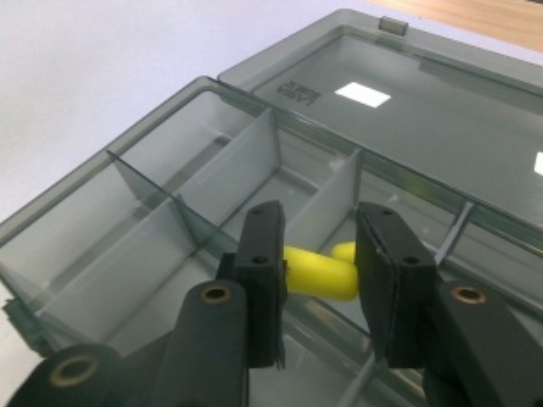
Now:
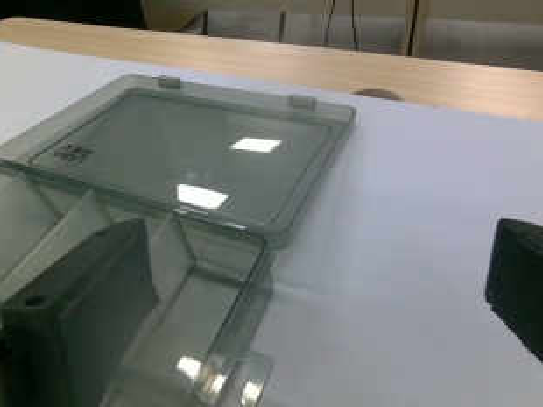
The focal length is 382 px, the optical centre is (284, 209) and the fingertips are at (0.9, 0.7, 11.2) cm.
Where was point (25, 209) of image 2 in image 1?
[259, 149]
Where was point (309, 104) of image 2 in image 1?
out of view
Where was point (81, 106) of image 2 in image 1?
[298, 38]
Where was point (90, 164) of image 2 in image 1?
[321, 109]
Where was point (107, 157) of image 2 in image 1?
[338, 105]
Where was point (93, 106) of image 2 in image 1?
[308, 40]
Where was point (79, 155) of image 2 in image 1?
[307, 96]
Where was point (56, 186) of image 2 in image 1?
[309, 133]
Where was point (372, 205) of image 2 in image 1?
out of view
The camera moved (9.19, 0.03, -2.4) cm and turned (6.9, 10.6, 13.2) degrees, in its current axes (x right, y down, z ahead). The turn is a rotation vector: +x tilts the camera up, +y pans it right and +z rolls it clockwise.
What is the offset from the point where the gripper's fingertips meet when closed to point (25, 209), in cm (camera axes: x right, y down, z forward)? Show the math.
In image 1: (259, 149)
Lens distortion: small
Without the rotation = (259, 149) rotated by (-6.9, -10.6, -13.2) degrees = (179, 210)
Shift in x = 179 - 25 = 154 px
Pixels from centre = 179 - 284 = -105 px
Depth = (focal length × move right - pixels from centre × move ahead) / shift = (382 × 9.19 - (-105) × (-2.4)) / 154 = (3510.58 - 252) / 154 = 3258.58 / 154 = 21.2 cm
Right of the camera = (x - centre x) × depth / focal length = (25 - 284) × 21.2 / 382 = -14.4 cm
Down from the camera = (y - centre y) × depth / focal length = (209 - 209) × 21.2 / 382 = 0.0 cm
From the fingertips = (right, down, depth) - fingertips = (-14.4, 0.0, 21.2) - (0.9, 0.7, 11.2) = (-15.3, -0.7, 10.0) cm
Is that point where the fingertips would close? no
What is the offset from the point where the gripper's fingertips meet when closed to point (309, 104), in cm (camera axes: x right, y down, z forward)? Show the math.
In image 1: out of view, so can't triangulate
Depth ≈ 27.3 cm
Right of the camera = (x - centre x) × depth / focal length = (309 - 284) × 27.3 / 382 = 1.8 cm
Down from the camera = (y - centre y) × depth / focal length = (104 - 209) × 27.3 / 382 = -7.5 cm
From the fingertips = (right, down, depth) - fingertips = (1.8, -7.5, 27.3) - (0.9, 0.7, 11.2) = (0.9, -8.2, 16.1) cm
Is that point where the fingertips would close? no
